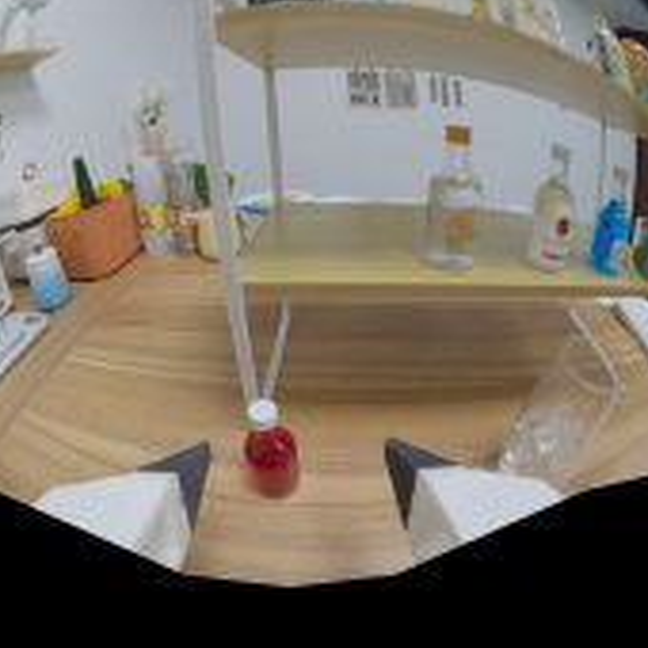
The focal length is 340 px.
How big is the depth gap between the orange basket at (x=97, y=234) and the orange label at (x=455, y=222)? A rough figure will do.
About 310 millimetres
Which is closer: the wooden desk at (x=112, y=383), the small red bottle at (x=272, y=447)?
The small red bottle
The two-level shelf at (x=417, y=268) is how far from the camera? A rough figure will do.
About 222 millimetres
